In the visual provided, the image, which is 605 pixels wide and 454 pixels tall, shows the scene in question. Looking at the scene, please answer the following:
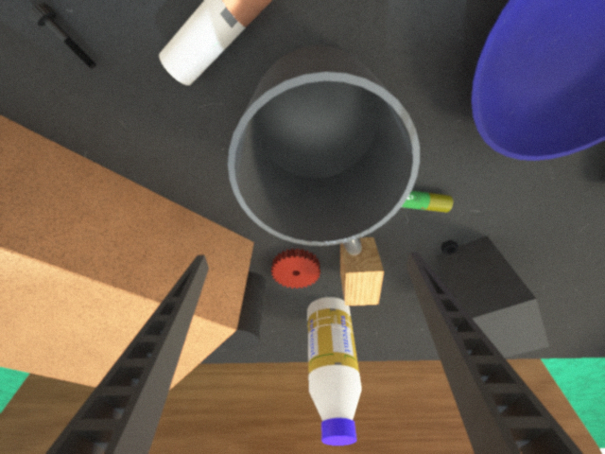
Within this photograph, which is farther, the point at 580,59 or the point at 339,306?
the point at 339,306

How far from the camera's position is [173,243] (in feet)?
0.687

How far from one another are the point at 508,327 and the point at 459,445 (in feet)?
1.258

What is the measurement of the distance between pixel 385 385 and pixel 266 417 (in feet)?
0.780

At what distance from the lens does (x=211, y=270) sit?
0.215 m

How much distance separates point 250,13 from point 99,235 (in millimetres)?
161

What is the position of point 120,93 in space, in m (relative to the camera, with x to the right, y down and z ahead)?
(-0.121, -0.089, 0.181)

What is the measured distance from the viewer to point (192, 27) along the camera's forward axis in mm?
143

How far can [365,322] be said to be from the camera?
1.176 ft

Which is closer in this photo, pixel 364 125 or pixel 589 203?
pixel 364 125

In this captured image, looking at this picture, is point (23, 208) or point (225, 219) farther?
point (225, 219)

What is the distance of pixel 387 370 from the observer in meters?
0.565

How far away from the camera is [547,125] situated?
0.183 metres

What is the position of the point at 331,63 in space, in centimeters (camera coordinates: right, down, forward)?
(1.2, -7.1, 11.8)

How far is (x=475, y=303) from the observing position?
229 millimetres

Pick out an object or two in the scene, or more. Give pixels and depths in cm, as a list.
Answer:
- mug (322,150): 20.3 cm
- battery (207,36): 14.4 cm
- cylinder (249,315): 25.6 cm
- bowl (542,78): 17.2 cm
- gear (296,268): 27.5 cm
- bolt (47,19): 15.0 cm

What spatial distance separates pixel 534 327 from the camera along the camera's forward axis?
0.232m

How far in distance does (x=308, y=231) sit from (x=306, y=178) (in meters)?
0.064
